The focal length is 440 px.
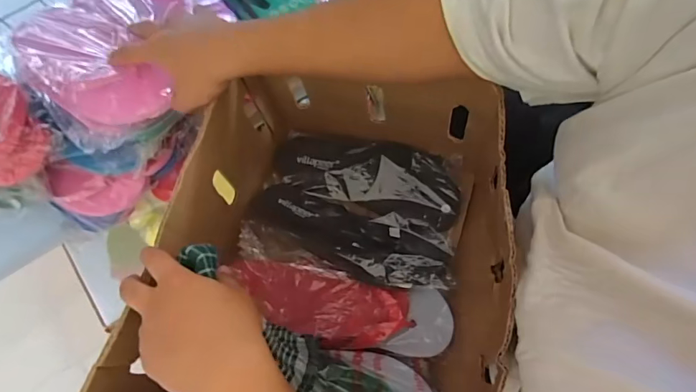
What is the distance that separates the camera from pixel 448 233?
0.544 m

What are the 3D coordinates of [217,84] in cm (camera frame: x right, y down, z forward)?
(-12.2, -10.5, 41.0)

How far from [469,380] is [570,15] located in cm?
35.8

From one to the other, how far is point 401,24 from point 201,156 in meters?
0.222

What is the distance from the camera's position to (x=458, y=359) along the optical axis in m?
0.476

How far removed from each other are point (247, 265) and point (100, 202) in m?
0.236

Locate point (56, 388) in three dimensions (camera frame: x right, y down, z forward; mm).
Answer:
(-712, 468, 1064)

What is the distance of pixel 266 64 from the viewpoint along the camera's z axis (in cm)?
38.6

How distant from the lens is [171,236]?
0.404m

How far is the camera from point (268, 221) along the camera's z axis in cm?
54.5

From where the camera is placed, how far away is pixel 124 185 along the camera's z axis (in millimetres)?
593

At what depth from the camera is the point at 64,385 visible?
107.1 cm

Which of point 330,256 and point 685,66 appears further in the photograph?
point 330,256

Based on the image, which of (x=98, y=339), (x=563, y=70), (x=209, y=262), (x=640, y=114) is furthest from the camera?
(x=98, y=339)

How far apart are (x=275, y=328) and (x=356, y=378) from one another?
0.102m

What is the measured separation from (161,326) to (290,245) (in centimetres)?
25.0

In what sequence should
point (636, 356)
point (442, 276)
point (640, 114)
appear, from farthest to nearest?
point (442, 276) → point (640, 114) → point (636, 356)

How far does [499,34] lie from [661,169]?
5.40 inches

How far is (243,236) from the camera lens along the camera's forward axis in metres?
0.525

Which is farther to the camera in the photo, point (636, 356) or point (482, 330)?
point (482, 330)

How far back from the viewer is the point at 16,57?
0.516 m

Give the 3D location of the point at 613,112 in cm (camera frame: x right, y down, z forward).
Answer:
(17.7, -5.6, 29.1)

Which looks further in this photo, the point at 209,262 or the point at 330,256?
the point at 330,256
